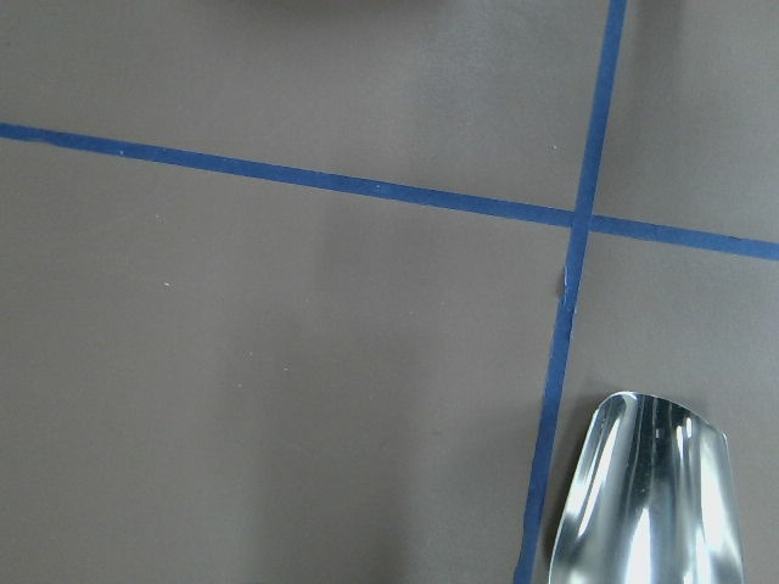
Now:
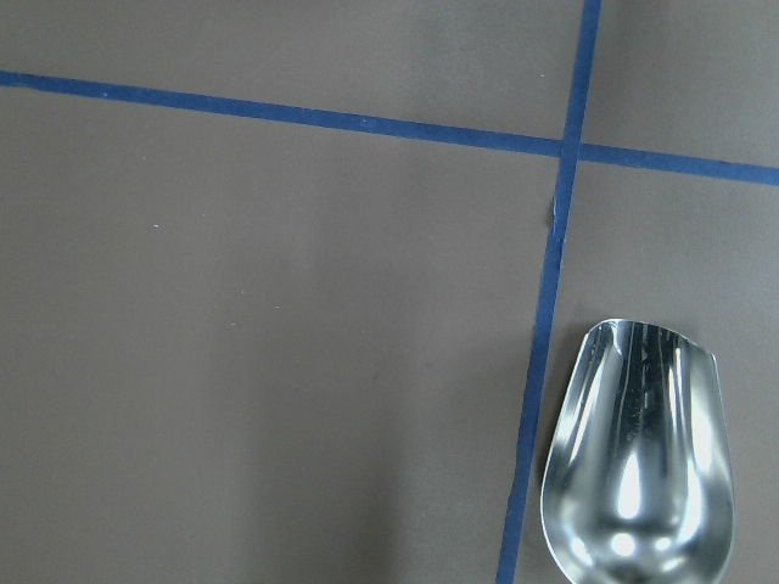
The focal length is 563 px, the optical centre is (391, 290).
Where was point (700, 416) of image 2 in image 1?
[710, 494]
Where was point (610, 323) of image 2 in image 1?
[622, 395]
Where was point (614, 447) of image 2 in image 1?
[623, 521]
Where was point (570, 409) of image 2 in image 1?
[580, 482]
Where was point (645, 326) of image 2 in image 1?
[655, 400]
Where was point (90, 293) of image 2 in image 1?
[99, 350]
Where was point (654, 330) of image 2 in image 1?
[664, 404]
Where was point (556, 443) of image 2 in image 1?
[566, 516]
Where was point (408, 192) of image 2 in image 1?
[420, 258]
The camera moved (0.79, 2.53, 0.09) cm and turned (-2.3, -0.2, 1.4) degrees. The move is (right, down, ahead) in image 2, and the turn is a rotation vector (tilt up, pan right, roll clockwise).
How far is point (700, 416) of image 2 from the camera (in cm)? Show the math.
Same point in image 1: (710, 494)
Lens distortion: small
With the camera's turn undone = (710, 494) rotated by (2.3, 0.2, -1.4) degrees = (713, 461)
Parallax in y = 461 − 416 = 45 px
Pixels from centre = 461 − 290 = 171 px
Depth = (focal length × move down − pixels from centre × move ahead) / parallax = (563 × 2.53 − 171 × 0.09) / 45 = (1424.39 − 15.39) / 45 = 1409 / 45 = 31.3 cm
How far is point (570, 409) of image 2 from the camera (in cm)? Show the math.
Same point in image 1: (580, 482)
Lens distortion: small
With the camera's turn undone = (580, 482) rotated by (2.3, 0.2, -1.4) degrees = (584, 453)
Parallax in y = 453 − 409 = 44 px
Pixels from centre = 453 − 290 = 163 px
Depth = (focal length × move down − pixels from centre × move ahead) / parallax = (563 × 2.53 − 163 × 0.09) / 44 = (1424.39 − 14.67) / 44 = 1409.72 / 44 = 32.0 cm
